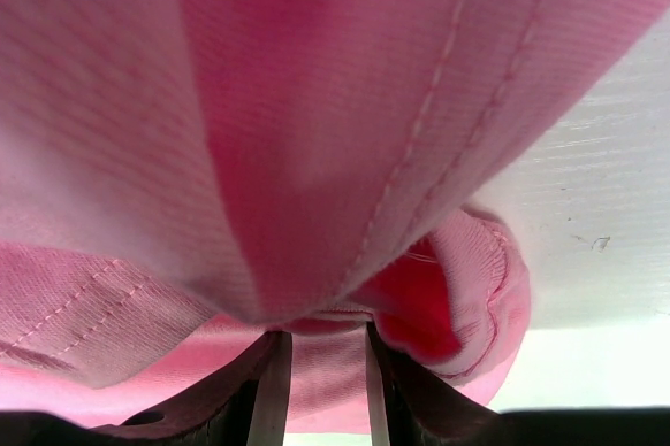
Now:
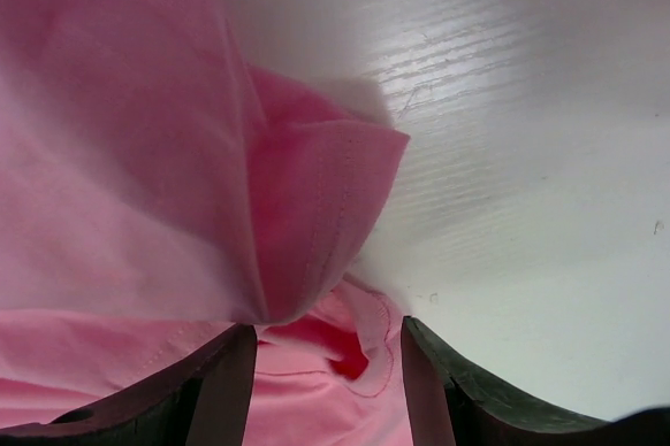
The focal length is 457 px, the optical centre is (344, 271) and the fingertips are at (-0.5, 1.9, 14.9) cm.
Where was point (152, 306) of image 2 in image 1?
[59, 233]
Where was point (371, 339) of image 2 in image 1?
[471, 307]
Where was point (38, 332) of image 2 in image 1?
out of view
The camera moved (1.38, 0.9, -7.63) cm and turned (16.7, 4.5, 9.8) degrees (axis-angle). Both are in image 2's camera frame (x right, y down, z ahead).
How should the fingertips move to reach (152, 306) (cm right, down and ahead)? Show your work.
Match in image 1: (59, 233)
Lens distortion: small
Corrected for the turn = (59, 233) rotated by (-16.7, -4.5, -9.8) degrees = (4, 427)
Parallax in x = 4 - 152 = -148 px
Pixels from centre = 4 - 344 = -340 px
Depth = (focal length · move right - pixels from centre · move ahead) / parallax = (457 · 1.38 - (-340) · (-7.63)) / (-148) = (630.66 - 2594.2) / (-148) = -1963.54 / (-148) = 13.3 cm
Right of the camera = (x - centre x) · depth / focal length = (152 - 344) · 13.3 / 457 = -5.6 cm
Down from the camera = (y - centre y) · depth / focal length = (306 - 271) · 13.3 / 457 = 1.0 cm
Offset = (right, down, depth) - fingertips = (-5.6, 1.0, 13.3) - (-0.5, 1.9, 14.9) = (-5.1, -0.9, -1.6) cm
Between the fingers? no
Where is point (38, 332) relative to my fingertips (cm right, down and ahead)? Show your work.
Match in image 1: out of view, so can't triangulate
Depth ≈ 14.4 cm
Right of the camera ≈ -9.8 cm
Down from the camera ≈ 2.0 cm
Offset = (right, down, depth) - fingertips = (-9.8, 2.0, 14.4) - (-0.5, 1.9, 14.9) = (-9.3, 0.1, -0.5) cm
Between the fingers? no
